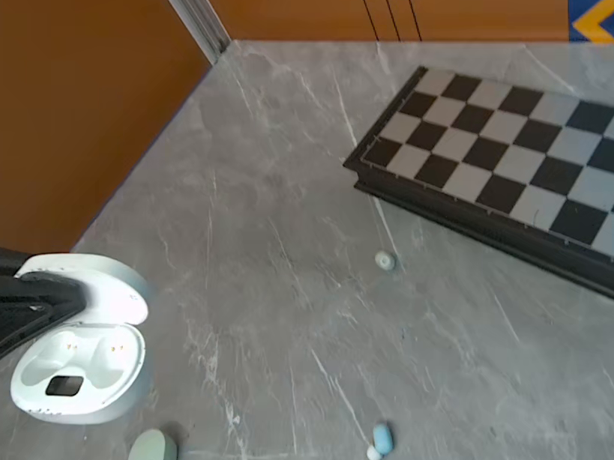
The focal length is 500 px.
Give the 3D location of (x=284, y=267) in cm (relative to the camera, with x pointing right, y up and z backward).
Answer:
(-2.3, -3.7, -56.5)

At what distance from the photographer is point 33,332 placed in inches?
9.38

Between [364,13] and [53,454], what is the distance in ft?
2.125

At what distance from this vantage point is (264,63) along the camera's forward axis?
816 mm

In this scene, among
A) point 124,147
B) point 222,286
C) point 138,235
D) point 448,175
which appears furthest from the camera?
point 124,147

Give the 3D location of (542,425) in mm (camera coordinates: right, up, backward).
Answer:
(177, -136, -371)

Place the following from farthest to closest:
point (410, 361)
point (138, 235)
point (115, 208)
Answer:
point (115, 208)
point (138, 235)
point (410, 361)

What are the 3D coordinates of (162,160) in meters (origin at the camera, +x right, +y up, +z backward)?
(-0.216, 0.101, -0.784)

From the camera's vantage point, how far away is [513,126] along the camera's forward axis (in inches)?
19.05

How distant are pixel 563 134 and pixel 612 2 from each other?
0.200 meters

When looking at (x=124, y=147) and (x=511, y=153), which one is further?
(x=124, y=147)

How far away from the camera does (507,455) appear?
37.2 centimetres

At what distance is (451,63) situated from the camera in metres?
0.629

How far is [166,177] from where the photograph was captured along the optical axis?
756 millimetres

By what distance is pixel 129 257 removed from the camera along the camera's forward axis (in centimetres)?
69.1

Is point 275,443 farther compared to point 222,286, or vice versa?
point 222,286

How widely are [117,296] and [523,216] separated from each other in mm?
339

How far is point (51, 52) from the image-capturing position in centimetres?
73.9

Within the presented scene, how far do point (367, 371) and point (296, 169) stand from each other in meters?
0.277

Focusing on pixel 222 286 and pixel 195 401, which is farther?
pixel 222 286

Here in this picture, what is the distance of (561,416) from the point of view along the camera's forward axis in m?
0.368

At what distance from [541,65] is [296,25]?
1.352ft

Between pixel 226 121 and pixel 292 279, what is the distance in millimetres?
319
